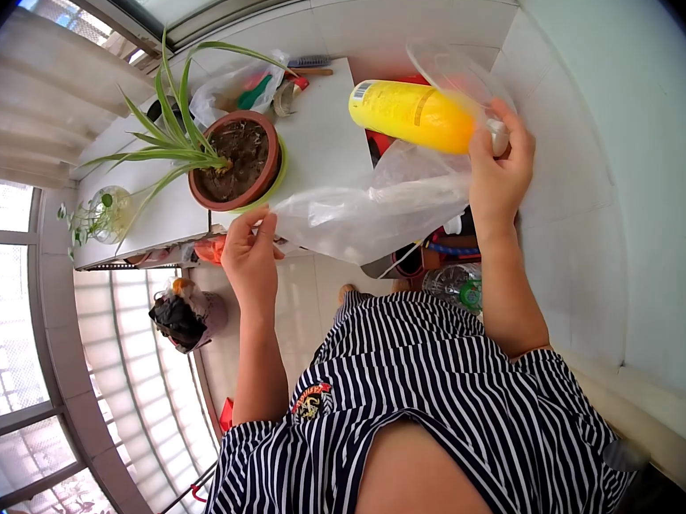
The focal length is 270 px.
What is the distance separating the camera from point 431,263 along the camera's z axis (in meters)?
0.70

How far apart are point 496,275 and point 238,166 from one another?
1.511 ft

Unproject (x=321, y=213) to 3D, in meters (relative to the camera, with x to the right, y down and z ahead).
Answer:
(-0.024, -0.049, 0.305)

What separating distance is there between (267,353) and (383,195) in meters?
0.24

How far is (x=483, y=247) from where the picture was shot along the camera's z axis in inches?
10.87

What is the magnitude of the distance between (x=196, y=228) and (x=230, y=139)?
0.24 metres

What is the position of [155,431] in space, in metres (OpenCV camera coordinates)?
(-1.005, 0.923, 0.957)

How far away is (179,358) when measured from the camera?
1.30 metres

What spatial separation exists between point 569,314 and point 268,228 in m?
0.63

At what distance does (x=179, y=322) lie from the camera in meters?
1.13

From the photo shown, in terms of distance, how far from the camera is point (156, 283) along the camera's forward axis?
1.21 meters

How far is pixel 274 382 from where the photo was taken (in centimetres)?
32.7

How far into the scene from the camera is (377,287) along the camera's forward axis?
4.249 ft

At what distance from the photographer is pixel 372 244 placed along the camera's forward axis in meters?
0.37

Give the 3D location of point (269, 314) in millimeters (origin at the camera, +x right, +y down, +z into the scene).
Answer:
(-91, 71, 322)

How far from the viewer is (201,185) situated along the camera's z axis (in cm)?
47.3
